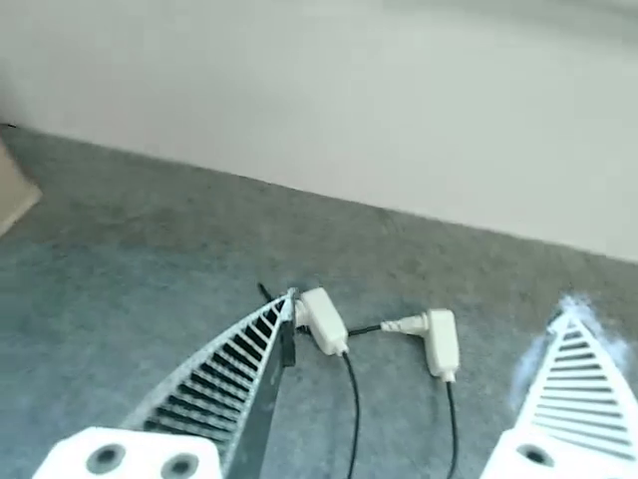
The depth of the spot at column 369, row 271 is 42.8 centimeters.
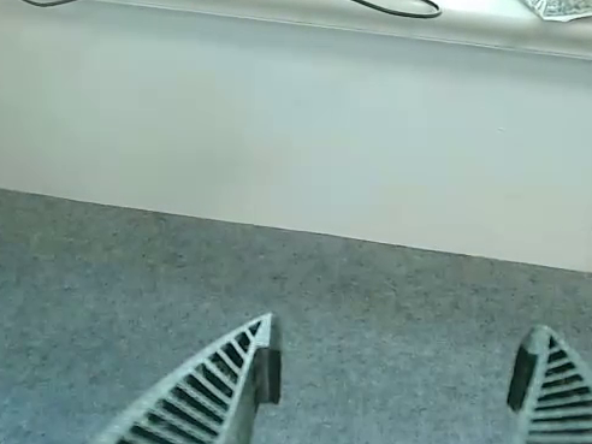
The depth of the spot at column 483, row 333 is 47.1 centimeters.
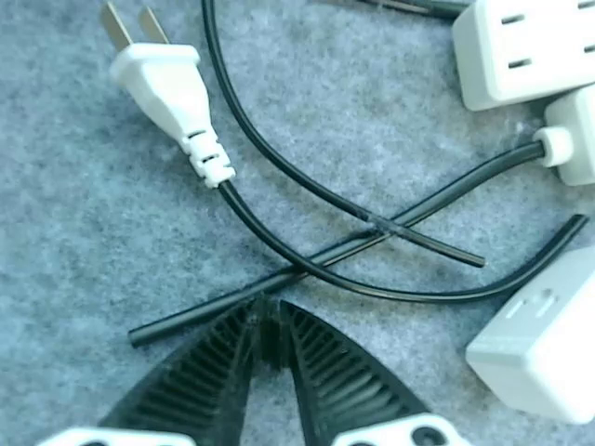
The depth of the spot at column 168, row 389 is 8.6 centimeters.
